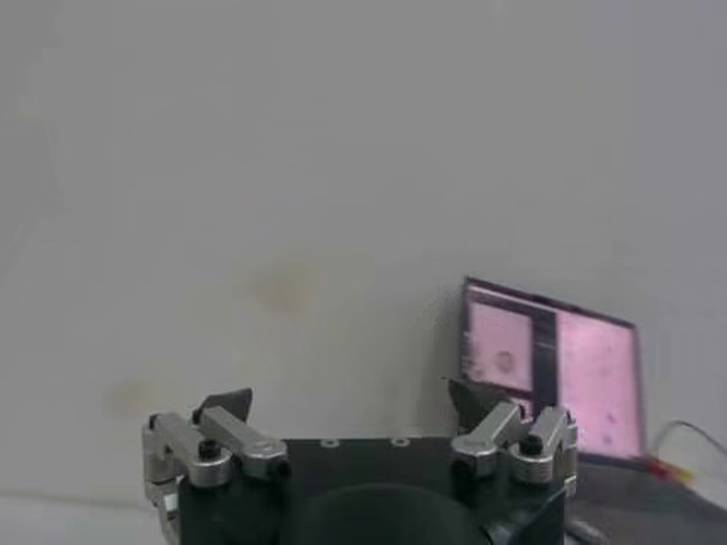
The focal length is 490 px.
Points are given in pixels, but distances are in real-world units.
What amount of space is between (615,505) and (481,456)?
543 mm

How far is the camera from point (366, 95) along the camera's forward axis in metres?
0.734

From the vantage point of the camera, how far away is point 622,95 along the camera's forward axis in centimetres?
89.4

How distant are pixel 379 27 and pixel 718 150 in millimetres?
691

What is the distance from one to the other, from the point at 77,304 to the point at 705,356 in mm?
1056

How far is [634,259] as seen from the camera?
896mm

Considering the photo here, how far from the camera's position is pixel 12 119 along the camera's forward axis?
569 mm

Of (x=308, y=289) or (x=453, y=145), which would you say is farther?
(x=453, y=145)

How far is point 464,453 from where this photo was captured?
154 mm

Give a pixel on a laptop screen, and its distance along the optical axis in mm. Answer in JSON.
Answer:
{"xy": [550, 363], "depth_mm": 770}

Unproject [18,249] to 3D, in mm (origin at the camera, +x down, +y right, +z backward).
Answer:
(-28, -422, -565)

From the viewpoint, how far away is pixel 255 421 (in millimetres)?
664

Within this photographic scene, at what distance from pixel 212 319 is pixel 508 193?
0.509 m

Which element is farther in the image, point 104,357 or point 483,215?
point 483,215

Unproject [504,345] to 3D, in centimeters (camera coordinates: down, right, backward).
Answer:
(11.0, 20.9, -74.3)

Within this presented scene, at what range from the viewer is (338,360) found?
71.0cm

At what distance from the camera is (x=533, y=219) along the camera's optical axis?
0.831 m

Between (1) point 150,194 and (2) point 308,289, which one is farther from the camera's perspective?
(2) point 308,289
